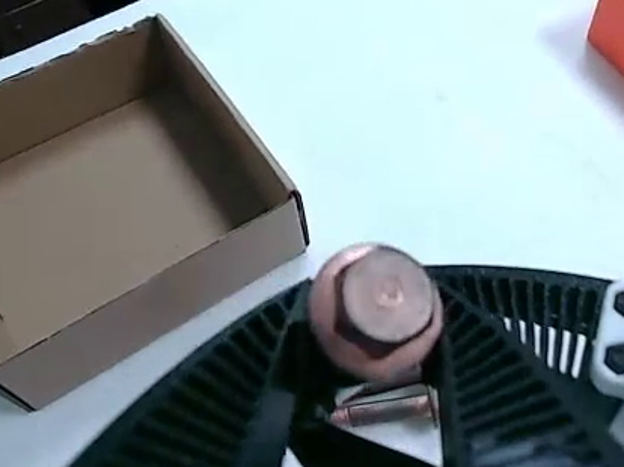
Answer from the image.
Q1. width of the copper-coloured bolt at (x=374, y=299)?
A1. Close to 2.1 cm.

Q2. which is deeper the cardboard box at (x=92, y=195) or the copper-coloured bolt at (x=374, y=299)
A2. The cardboard box is further.

